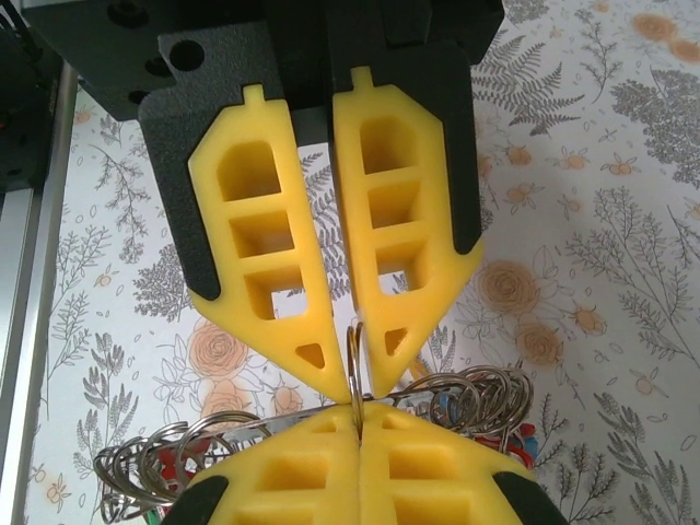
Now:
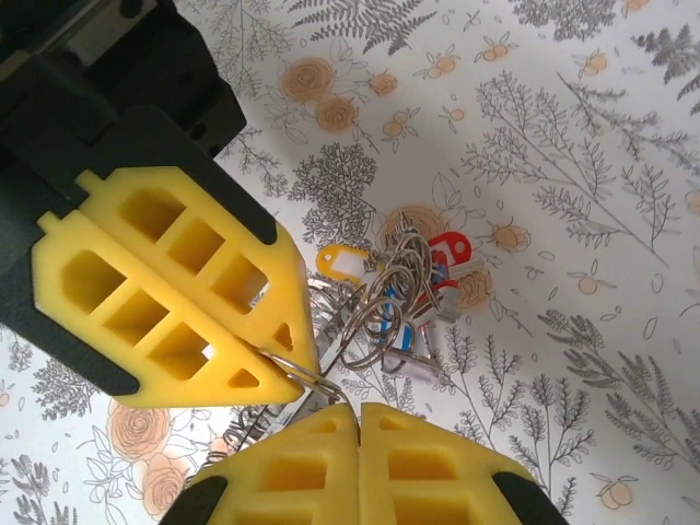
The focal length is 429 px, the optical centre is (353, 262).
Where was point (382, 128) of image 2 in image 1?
[506, 191]
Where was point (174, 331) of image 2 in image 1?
moved
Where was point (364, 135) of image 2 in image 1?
[490, 190]
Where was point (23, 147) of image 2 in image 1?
moved
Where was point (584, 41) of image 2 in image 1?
[697, 189]
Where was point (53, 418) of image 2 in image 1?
[143, 313]
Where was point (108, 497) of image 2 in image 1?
[171, 398]
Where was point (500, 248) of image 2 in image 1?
[578, 327]
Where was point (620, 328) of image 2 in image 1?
[662, 432]
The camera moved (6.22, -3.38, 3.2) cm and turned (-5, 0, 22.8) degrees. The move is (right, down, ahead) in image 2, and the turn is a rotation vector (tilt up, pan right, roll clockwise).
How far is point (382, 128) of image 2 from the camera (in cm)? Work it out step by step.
Same point in image 1: (506, 191)
Lens distortion: small
Corrected for the turn = (506, 191) rotated by (5, 0, -22.8) degrees = (462, 97)
Disparity in x = 462 − 382 = 80 px
Pixels from centre = 462 − 353 = 109 px
Depth = (focal length × move right − pixels from centre × move ahead) / disparity = (429 × 6.22 − 109 × 3.2) / 80 = (2668.38 − 348.8) / 80 = 2319.58 / 80 = 29.0 cm
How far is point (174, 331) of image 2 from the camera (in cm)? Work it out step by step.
Same point in image 1: it moved, so can't triangulate
Depth ≈ 9.1 cm
